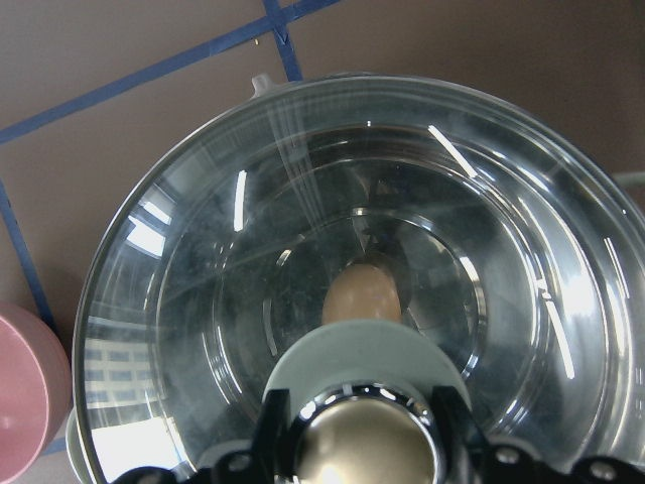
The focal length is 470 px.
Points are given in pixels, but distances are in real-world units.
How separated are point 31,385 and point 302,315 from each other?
226 millimetres

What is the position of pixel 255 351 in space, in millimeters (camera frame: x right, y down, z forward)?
(-43, 66, 272)

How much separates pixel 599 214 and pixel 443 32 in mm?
177

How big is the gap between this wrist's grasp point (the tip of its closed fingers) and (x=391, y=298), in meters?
0.104

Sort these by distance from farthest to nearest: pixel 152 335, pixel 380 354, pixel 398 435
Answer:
pixel 152 335, pixel 380 354, pixel 398 435

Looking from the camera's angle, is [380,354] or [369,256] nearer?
[380,354]

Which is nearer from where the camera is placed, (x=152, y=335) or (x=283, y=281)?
(x=152, y=335)

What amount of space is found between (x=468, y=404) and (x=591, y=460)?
0.052m

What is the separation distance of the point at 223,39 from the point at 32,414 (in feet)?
1.016

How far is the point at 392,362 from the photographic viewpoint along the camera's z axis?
0.495ft

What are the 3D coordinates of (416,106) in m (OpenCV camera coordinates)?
(0.035, -0.052, 0.184)

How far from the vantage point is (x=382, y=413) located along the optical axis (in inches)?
5.03

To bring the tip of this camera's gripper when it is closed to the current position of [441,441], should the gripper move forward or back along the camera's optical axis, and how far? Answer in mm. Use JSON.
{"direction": "back", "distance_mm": 21}

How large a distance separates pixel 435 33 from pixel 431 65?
2.0 centimetres

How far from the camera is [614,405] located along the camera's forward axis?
0.626 feet

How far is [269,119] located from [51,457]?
0.339m

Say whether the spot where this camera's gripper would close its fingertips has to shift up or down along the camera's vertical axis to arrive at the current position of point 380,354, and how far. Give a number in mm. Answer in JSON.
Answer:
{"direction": "up", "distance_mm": 22}

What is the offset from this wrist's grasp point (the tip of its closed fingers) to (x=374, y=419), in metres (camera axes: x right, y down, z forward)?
(0.002, -0.010, -0.032)

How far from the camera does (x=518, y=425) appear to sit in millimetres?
248

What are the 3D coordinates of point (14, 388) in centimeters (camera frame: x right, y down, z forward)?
(-23.8, 11.3, 35.0)

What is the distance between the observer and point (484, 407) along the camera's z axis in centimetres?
26.5

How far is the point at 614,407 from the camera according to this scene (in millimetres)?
191

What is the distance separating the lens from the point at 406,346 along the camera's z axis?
0.510ft

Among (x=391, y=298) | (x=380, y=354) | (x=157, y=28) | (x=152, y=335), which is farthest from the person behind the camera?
(x=157, y=28)

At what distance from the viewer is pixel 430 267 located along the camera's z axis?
0.900 feet

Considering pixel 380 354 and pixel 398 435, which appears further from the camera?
pixel 380 354

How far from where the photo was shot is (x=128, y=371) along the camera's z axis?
0.209 meters
